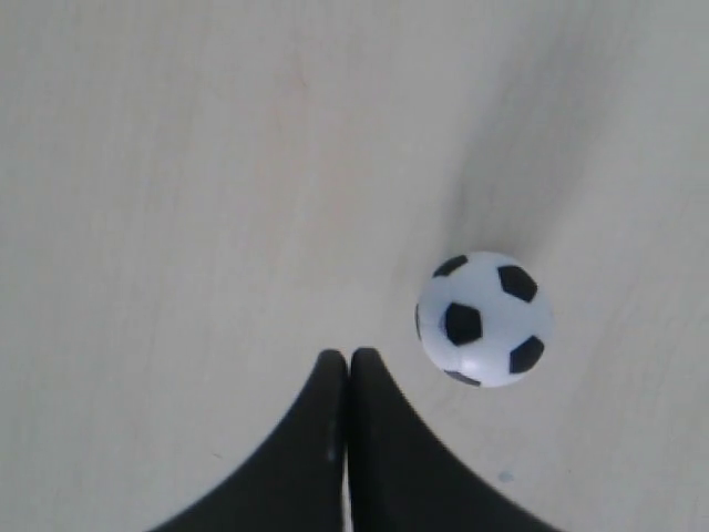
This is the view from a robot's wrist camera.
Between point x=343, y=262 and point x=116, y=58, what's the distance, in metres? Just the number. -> 0.084
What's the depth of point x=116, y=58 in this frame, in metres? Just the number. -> 0.149
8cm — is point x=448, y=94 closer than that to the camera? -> nope
